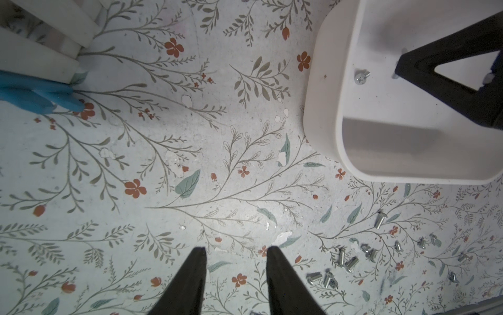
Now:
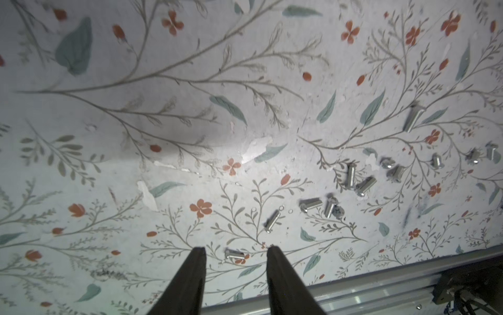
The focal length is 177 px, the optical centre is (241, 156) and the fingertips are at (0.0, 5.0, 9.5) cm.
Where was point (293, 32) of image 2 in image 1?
[308, 174]
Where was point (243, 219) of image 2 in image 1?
[266, 288]
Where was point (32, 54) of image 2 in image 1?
[163, 188]
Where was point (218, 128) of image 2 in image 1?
[259, 226]
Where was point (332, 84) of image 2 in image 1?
[330, 200]
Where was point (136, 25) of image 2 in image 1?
[223, 173]
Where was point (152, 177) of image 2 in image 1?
[211, 258]
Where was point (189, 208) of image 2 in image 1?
[231, 280]
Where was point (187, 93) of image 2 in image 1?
[244, 207]
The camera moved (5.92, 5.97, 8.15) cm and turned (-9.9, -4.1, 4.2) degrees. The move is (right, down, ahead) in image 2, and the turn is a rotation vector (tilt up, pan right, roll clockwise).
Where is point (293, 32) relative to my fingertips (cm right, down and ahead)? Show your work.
Match in image 1: (308, 174)
Lens distortion: small, but non-square pixels can throw off triangulation
Depth by eye ≈ 12.5 cm
Right of the camera ≈ 3.7 cm
Down from the camera ≈ -8.2 cm
From the fingertips = (right, down, depth) - fingertips = (3.7, -8.2, 12.5) - (0.0, 5.0, 9.5) = (3.7, -13.2, 3.0) cm
Between the fingers? no
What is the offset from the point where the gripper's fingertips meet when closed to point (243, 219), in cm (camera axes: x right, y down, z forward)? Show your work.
Match in image 1: (266, 288)
Lens distortion: small
Without the rotation = (266, 288) rotated by (9.9, 4.1, -4.2) degrees = (284, 245)
Shift in x = 284 - 243 = 41 px
Pixels from centre = 284 - 241 = 43 px
Depth = (focal length × move right - pixels from centre × move ahead) / shift = (177 × 5.92 - 43 × 8.15) / 41 = (1047.84 - 350.45) / 41 = 697.39 / 41 = 17.0 cm
Right of the camera ≈ 0.2 cm
Down from the camera ≈ 5.7 cm
From the fingertips = (right, down, depth) - fingertips = (0.2, 5.7, 17.0) - (0.0, 5.0, 9.5) = (0.2, 0.7, 7.5) cm
Between the fingers? no
